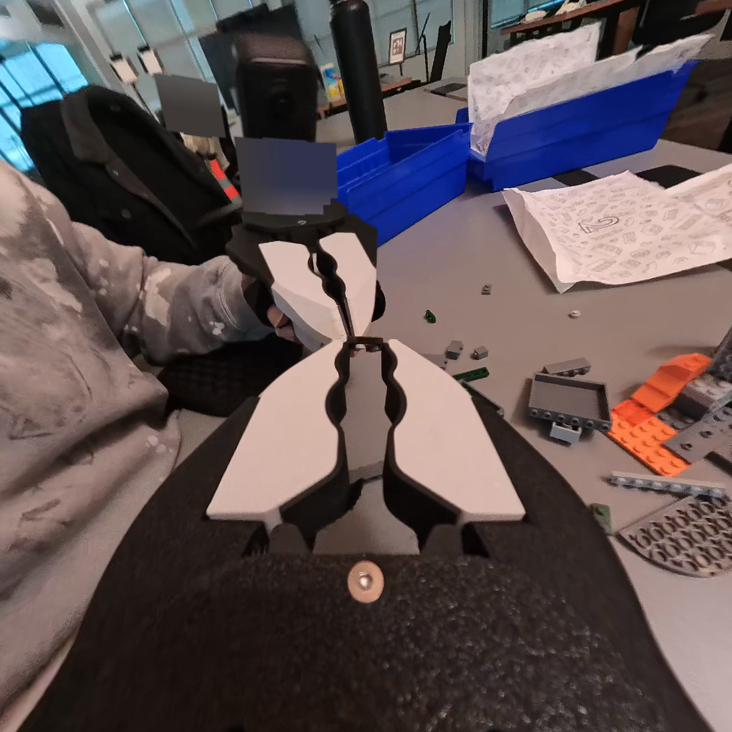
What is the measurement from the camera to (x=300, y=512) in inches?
2.61

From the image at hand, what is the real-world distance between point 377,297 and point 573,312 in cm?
20.5

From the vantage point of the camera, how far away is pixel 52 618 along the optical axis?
0.574ft

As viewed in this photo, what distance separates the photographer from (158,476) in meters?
0.259

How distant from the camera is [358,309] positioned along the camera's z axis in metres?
0.156

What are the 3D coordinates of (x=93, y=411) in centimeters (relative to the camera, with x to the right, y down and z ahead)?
(-19.9, 3.3, 22.4)

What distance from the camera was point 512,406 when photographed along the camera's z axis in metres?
0.242

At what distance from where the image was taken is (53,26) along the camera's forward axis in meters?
3.993

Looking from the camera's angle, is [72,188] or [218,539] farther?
[72,188]

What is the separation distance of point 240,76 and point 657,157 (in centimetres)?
64.6

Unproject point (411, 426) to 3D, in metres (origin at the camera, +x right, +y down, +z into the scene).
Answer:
(0.012, 0.017, 0.084)

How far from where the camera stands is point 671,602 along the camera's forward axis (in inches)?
5.84

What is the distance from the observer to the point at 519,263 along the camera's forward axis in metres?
0.375

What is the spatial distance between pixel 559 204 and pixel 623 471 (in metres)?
0.414

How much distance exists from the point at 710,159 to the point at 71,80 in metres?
7.139

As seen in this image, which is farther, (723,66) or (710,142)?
(723,66)

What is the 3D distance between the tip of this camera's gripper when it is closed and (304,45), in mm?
167

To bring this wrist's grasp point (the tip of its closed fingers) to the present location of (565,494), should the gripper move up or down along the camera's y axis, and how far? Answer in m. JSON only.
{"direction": "down", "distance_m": 0.037}

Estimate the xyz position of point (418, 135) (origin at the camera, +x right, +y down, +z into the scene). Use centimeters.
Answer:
(10.0, -44.0, 58.5)

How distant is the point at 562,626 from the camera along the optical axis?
0.146 ft

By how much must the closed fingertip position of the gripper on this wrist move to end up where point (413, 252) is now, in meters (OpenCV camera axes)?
(0.071, -0.161, 0.315)

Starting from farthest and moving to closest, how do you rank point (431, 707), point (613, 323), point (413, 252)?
point (413, 252)
point (613, 323)
point (431, 707)

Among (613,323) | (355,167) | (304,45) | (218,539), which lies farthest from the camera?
(355,167)

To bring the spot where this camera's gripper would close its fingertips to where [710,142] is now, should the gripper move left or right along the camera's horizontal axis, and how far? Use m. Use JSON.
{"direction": "right", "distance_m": 2.337}

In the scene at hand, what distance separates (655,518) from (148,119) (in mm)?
1370

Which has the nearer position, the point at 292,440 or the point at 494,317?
the point at 292,440

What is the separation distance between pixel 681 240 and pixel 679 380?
21.3 cm
